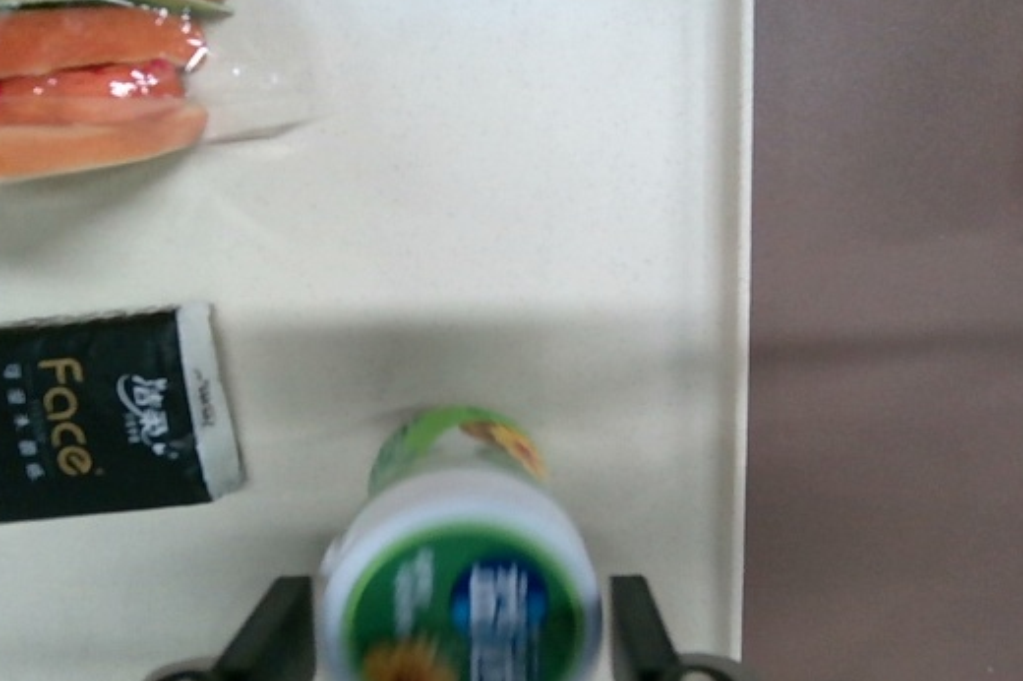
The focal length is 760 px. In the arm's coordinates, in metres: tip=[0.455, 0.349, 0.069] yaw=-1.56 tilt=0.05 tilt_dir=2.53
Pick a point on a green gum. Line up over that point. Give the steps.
Green gum: at (461, 624)
Where the gripper would land: (466, 602)
Offset right in the picture ~ 0.001 m
Offset up in the picture ~ 0.004 m
Picture right, in the arm's axes = (cos(yaw), sin(yaw)) = (cos(-1.56), sin(-1.56)) = (0.011, -1.000)
Picture up, in the arm's axes = (-sin(yaw), cos(yaw)) = (1.000, 0.011)
Move = offset right * picture right + offset up * picture up = 0.001 * (0.011, -1.000) + 0.004 * (1.000, 0.011) = (0.004, -0.001) m
Goal = tip + move = (0.455, 0.349) + (0.004, -0.001) = (0.459, 0.348) m
Length of the move = sqrt(0.004**2 + (-0.001)**2) = 0.004 m
Lined up before moving (within 0.02 m)? 0.004 < 0.02, so yes
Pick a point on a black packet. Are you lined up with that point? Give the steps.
Black packet: at (75, 410)
Where the gripper would land: (466, 602)
Offset right in the picture ~ -0.106 m
Offset up in the picture ~ 0.030 m
Picture right, in the arm's axes = (cos(yaw), sin(yaw)) = (cos(-1.56), sin(-1.56)) = (0.011, -1.000)
Picture up, in the arm's axes = (-sin(yaw), cos(yaw)) = (1.000, 0.011)
Move = offset right * picture right + offset up * picture up = -0.106 * (0.011, -1.000) + 0.030 * (1.000, 0.011) = (0.029, 0.106) m
Goal = tip + move = (0.455, 0.349) + (0.029, 0.106) = (0.484, 0.455) m
Length of the move = sqrt(0.029**2 + 0.106**2) = 0.110 m
Lined up (within 0.02 m)? 0.110 >= 0.02, so no
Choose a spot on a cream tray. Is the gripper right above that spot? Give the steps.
Cream tray: at (526, 105)
Where the gripper would land: (466, 602)
Offset right in the picture ~ 0.013 m
Offset up in the picture ~ 0.108 m
Picture right, in the arm's axes = (cos(yaw), sin(yaw)) = (cos(-1.56), sin(-1.56)) = (0.011, -1.000)
Picture up, in the arm's axes = (-sin(yaw), cos(yaw)) = (1.000, 0.011)
Move = offset right * picture right + offset up * picture up = 0.013 * (0.011, -1.000) + 0.108 * (1.000, 0.011) = (0.108, -0.012) m
Goal = tip + move = (0.455, 0.349) + (0.108, -0.012) = (0.563, 0.337) m
Length of the move = sqrt(0.108**2 + (-0.012)**2) = 0.109 m
Lined up (within 0.02 m)? 0.109 >= 0.02, so no
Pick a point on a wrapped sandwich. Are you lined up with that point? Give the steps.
Wrapped sandwich: at (56, 56)
Where the gripper would land: (466, 602)
Offset right in the picture ~ -0.088 m
Offset up in the picture ~ 0.114 m
Picture right, in the arm's axes = (cos(yaw), sin(yaw)) = (cos(-1.56), sin(-1.56)) = (0.011, -1.000)
Picture up, in the arm's axes = (-sin(yaw), cos(yaw)) = (1.000, 0.011)
Move = offset right * picture right + offset up * picture up = -0.088 * (0.011, -1.000) + 0.114 * (1.000, 0.011) = (0.113, 0.089) m
Goal = tip + move = (0.455, 0.349) + (0.113, 0.089) = (0.568, 0.438) m
Length of the move = sqrt(0.113**2 + 0.089**2) = 0.144 m
Lined up (within 0.02 m)? 0.144 >= 0.02, so no
